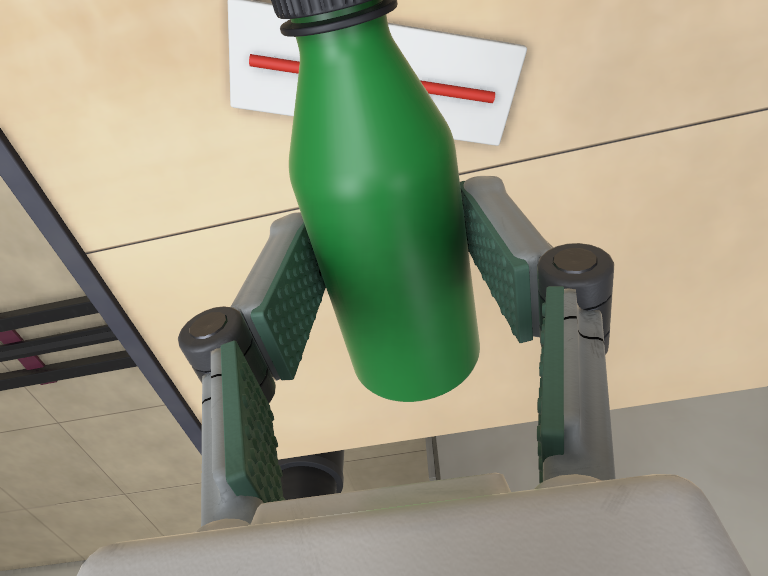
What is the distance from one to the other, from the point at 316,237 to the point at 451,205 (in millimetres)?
37

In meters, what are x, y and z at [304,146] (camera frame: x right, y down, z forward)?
(-0.019, -0.035, 0.125)

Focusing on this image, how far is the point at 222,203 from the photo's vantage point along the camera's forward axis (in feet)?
1.38

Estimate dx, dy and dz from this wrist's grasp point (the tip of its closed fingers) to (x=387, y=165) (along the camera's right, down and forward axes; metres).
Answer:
(-0.001, -0.015, -0.038)

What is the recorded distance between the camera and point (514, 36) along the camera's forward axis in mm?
347

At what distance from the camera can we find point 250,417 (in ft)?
0.33

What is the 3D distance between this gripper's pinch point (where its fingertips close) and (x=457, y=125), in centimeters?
24.7

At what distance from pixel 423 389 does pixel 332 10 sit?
10.9 cm

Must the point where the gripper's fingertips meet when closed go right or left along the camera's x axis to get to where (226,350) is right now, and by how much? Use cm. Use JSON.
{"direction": "left", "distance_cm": 3.7}

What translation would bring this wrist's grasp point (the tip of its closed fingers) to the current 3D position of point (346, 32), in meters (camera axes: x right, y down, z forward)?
(-0.010, -0.043, -0.046)

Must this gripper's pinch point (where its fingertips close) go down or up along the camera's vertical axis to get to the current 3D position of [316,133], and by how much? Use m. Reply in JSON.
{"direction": "up", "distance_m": 0.023}

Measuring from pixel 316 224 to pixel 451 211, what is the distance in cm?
3.6

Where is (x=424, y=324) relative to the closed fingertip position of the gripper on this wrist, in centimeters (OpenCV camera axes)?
(0.9, 2.4, -1.1)

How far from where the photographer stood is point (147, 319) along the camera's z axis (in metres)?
0.49

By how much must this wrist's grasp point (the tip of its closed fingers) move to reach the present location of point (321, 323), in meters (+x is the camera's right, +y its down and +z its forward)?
(-0.063, 0.048, 0.338)

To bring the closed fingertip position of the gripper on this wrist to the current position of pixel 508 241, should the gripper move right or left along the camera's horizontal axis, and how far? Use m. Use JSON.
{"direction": "right", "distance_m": 0.028}

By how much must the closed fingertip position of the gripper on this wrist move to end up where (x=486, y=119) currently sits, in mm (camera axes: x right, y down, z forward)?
(73, -110, 214)

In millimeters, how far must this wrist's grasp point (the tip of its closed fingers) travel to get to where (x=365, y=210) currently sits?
35

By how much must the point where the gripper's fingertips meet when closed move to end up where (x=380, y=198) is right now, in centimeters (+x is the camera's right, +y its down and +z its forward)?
(-0.3, -0.8, -3.6)

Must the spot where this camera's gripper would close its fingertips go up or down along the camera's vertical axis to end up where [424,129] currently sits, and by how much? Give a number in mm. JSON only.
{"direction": "up", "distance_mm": 25}
